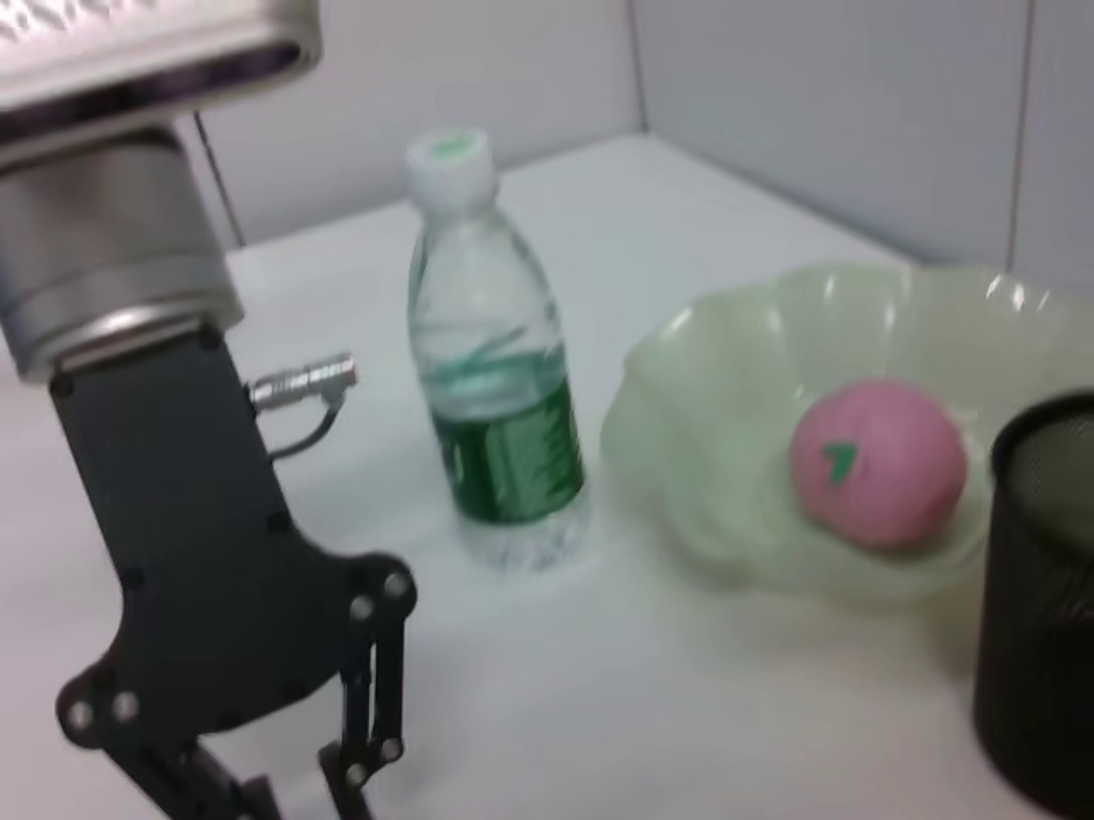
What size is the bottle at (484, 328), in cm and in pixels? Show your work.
Physical size ≈ 18.1 cm
Edges: (445, 132), (532, 568)
Apparent size = √((532 − 445)² + (568 − 132)²) = 445 px
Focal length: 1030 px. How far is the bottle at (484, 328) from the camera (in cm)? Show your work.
Distance = focal length × physical size ÷ apparent size = 1030 × 18.1 ÷ 445 = 41.9 cm
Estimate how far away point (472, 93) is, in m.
0.846
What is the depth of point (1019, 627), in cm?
29.6
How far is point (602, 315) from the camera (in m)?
0.627
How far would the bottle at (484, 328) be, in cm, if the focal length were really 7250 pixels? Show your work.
Distance = focal length × physical size ÷ apparent size = 7250 × 18.1 ÷ 445 = 294.9 cm
